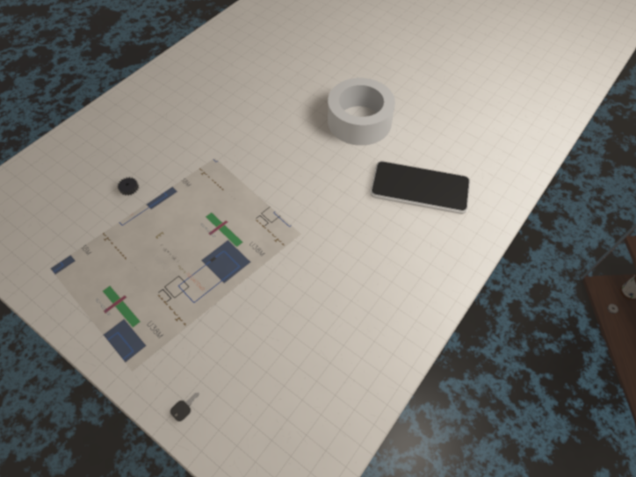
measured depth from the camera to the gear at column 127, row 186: 76.1 centimetres.
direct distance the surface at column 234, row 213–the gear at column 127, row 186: 17.7 centimetres.
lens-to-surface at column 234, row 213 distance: 74.4 centimetres.
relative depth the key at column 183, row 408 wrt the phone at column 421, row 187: -17.0 centimetres.
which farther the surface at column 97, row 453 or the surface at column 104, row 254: The surface at column 97, row 453.
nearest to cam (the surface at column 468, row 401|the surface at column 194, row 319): The surface at column 194, row 319.
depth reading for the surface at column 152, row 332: 64.4 centimetres.
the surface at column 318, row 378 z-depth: 60.9 centimetres.
